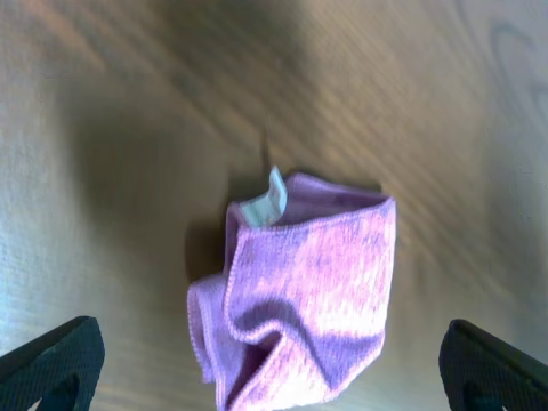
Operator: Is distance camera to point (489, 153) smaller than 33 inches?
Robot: yes
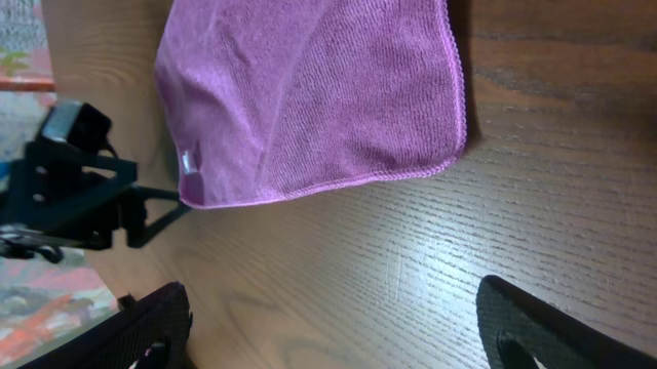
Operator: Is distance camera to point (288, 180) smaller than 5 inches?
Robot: no
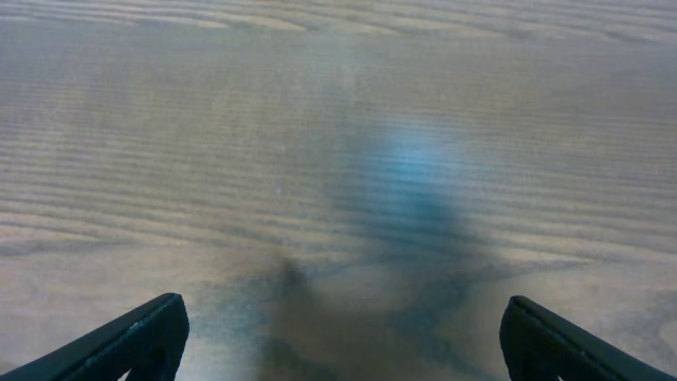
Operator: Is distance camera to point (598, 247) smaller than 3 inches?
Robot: no
